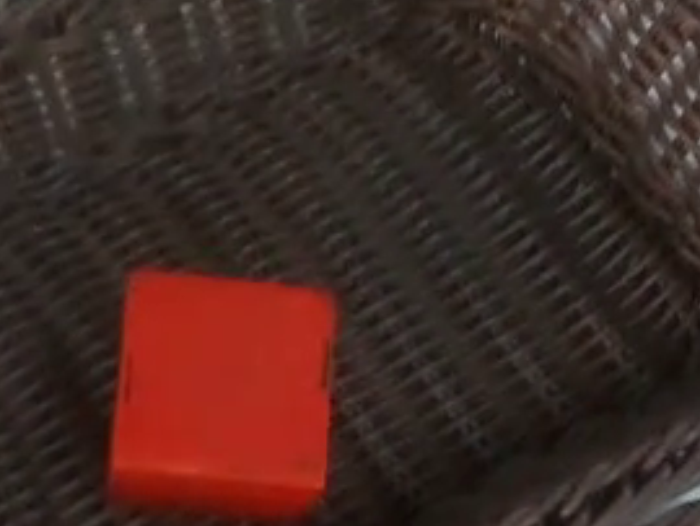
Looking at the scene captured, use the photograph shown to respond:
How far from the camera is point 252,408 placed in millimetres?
368

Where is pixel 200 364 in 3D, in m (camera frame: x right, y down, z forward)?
(-0.035, 0.024, 0.370)

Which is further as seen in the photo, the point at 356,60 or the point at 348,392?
the point at 356,60

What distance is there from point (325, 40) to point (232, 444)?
0.482 ft

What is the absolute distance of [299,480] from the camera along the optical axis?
1.194ft

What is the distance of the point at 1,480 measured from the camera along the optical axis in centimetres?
40.7

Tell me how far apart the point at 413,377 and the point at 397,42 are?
103 mm

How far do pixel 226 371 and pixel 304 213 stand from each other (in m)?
0.090

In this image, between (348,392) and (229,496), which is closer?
(229,496)

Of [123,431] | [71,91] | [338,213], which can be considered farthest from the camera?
[338,213]

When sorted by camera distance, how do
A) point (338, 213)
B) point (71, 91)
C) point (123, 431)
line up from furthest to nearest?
point (338, 213)
point (71, 91)
point (123, 431)

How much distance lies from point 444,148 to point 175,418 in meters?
0.138

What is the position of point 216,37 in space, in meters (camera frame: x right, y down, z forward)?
(-0.037, -0.062, 0.440)

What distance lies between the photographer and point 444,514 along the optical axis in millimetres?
399

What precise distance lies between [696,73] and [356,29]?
0.096 metres

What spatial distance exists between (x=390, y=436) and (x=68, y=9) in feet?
0.461

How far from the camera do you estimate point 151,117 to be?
44.5 cm

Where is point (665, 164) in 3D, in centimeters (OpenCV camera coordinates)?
(8.7, -2.7, 45.4)

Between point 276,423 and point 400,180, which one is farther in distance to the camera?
point 400,180

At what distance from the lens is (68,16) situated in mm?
406

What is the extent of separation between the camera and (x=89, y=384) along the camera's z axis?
0.421 metres

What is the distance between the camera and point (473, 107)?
46.9 cm

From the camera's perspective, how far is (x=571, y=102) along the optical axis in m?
0.470
